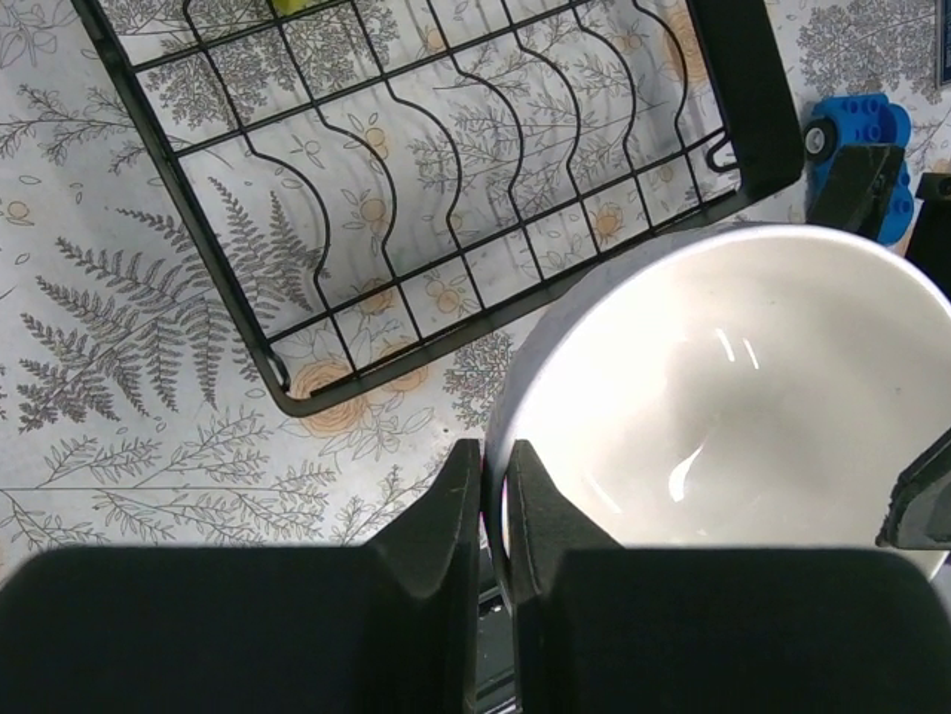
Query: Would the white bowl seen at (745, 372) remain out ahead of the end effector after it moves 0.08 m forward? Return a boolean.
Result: False
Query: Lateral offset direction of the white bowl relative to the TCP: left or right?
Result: Right
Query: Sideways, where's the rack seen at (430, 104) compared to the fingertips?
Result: Left by 0.039 m
